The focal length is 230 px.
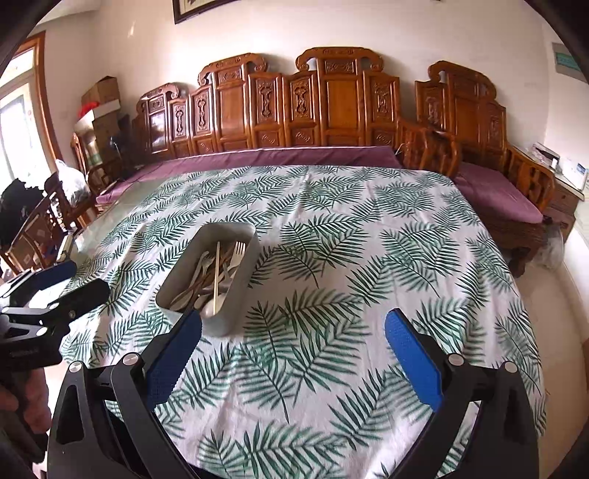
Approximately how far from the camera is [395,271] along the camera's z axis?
0.363m

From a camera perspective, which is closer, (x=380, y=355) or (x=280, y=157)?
(x=380, y=355)

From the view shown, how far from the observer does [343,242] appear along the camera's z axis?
1.413ft

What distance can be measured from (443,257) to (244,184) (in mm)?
575

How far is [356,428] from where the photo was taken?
0.192m

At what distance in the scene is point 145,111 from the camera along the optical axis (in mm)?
1336

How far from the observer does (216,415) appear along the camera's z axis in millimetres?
214

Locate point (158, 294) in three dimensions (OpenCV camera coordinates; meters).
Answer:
(-0.208, 0.070, 0.301)

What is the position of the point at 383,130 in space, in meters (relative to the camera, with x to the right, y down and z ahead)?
(0.526, -0.688, 1.115)

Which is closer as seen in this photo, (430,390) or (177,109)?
(430,390)

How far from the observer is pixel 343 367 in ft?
0.838

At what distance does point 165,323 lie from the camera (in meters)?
0.322

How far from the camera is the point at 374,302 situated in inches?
12.72

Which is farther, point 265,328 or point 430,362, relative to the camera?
point 265,328

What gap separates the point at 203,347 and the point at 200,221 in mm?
344

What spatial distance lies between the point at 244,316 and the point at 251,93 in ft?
4.544

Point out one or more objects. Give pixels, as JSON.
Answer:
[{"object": "fork", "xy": [238, 252]}]

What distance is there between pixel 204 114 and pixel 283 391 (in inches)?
64.91
